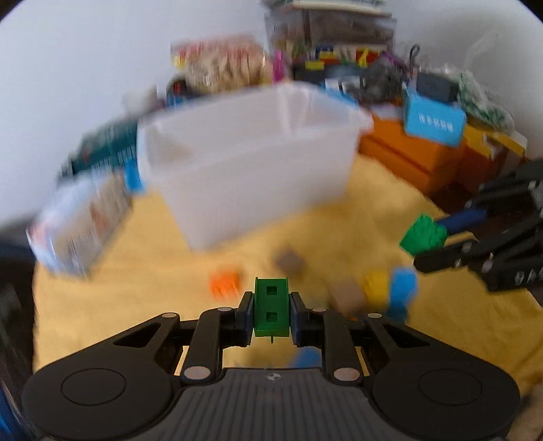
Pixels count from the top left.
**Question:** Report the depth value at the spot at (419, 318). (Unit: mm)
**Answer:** 224 millimetres

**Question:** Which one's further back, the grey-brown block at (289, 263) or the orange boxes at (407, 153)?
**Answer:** The orange boxes

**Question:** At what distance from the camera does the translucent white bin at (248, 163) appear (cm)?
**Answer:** 23.4 centimetres

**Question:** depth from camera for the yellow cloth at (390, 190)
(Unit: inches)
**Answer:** 13.9 inches

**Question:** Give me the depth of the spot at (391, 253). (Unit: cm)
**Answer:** 28.4 centimetres

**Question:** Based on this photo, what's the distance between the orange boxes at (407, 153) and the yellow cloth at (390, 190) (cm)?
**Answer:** 8.1 centimetres

